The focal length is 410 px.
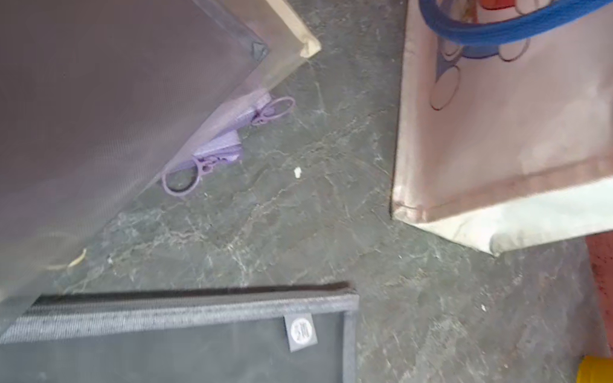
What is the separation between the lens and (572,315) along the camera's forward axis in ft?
1.54

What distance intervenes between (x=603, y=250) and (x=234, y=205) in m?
0.59

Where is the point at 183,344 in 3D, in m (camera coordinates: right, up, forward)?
(-0.065, -0.080, 0.240)

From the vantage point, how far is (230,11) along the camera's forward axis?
0.24 m

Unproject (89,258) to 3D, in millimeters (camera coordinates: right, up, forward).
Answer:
(-106, -32, 227)

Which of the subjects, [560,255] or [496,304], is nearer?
[496,304]

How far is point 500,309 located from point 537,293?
0.08 meters

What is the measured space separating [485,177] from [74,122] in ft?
0.79

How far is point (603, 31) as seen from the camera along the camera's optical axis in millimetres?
208

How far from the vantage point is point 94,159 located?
21.1cm

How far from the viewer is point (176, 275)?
0.24m

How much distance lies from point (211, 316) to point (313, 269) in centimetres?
7.7

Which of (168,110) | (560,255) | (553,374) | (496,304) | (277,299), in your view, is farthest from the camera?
(560,255)

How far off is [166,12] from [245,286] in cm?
15.0

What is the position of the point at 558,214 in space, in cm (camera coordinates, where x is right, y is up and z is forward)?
(21.9, -1.9, 31.9)

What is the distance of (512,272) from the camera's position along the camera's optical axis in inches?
16.33

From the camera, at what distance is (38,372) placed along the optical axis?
20.8 centimetres

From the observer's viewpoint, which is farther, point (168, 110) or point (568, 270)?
point (568, 270)

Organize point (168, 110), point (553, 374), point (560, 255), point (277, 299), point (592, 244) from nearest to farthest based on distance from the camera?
point (168, 110)
point (277, 299)
point (553, 374)
point (560, 255)
point (592, 244)

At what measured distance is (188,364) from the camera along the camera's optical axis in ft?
0.78

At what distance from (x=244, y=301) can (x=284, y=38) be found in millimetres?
160

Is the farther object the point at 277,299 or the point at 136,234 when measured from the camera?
the point at 277,299

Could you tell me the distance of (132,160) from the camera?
21.8 cm
